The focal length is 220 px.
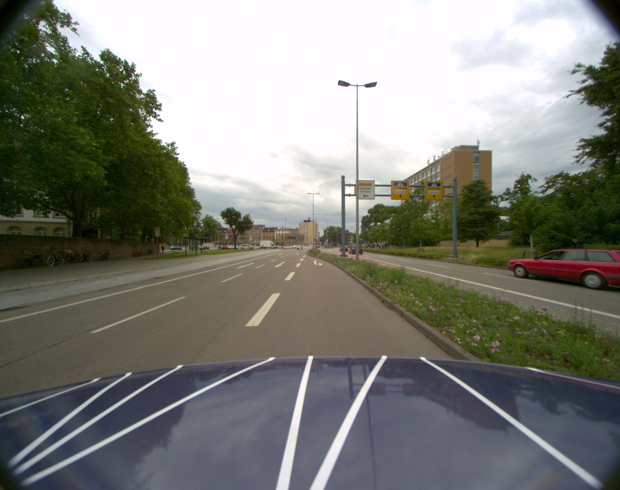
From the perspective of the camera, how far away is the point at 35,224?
38363 mm

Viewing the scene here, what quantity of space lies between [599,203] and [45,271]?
43686 millimetres

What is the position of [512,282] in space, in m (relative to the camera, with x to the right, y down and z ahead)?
(8.83, 1.55, 9.57)

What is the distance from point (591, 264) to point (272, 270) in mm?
14594

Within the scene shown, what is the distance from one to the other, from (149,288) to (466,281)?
1404 cm

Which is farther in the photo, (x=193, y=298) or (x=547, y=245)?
(x=547, y=245)

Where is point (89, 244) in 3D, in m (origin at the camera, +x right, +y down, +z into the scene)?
(-20.72, -0.24, 20.34)

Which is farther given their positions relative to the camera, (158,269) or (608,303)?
(158,269)

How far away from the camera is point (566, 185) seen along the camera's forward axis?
23.2 m

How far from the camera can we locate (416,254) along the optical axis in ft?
92.4

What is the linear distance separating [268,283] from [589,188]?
3543 cm

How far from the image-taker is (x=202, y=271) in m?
15.8

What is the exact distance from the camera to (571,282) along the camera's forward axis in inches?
322

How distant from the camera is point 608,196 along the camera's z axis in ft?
72.0

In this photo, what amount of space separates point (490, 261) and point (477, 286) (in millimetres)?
10388

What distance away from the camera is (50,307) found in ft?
22.9

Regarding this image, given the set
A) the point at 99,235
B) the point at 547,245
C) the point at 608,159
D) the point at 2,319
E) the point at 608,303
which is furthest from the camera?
the point at 99,235

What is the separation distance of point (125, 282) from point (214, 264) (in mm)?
10104

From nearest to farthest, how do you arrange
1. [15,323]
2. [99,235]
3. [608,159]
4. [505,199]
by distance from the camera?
1. [15,323]
2. [608,159]
3. [505,199]
4. [99,235]

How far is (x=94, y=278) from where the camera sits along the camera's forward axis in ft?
39.5

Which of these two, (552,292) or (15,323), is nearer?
(15,323)

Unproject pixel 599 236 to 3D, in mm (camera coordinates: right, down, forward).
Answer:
(25166, -957, 19025)

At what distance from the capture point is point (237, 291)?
27.6ft
